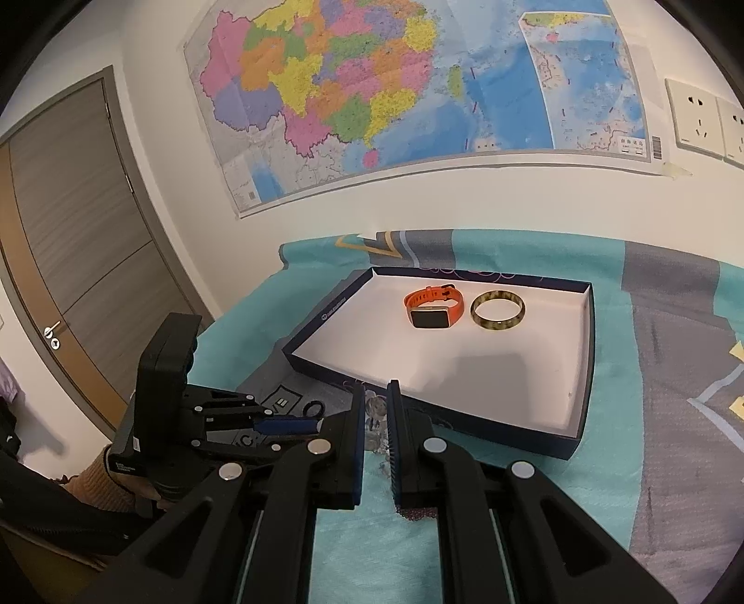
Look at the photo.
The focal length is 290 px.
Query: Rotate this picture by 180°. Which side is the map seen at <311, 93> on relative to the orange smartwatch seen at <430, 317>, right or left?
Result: right
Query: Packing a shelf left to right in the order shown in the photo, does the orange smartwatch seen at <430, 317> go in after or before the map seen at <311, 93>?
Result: after
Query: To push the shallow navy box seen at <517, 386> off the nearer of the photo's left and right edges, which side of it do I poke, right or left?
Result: left
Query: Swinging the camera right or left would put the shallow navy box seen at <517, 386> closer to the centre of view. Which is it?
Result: right
